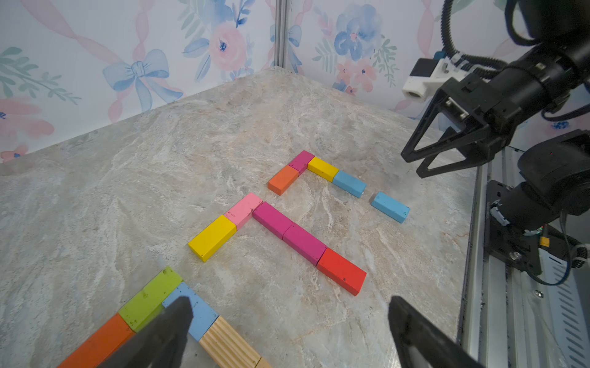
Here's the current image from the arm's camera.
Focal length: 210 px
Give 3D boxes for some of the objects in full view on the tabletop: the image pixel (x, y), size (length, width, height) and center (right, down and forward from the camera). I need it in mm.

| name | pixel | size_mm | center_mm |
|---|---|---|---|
| yellow block | [205, 244] | [60, 33, 15] | [-114, 74, 292] |

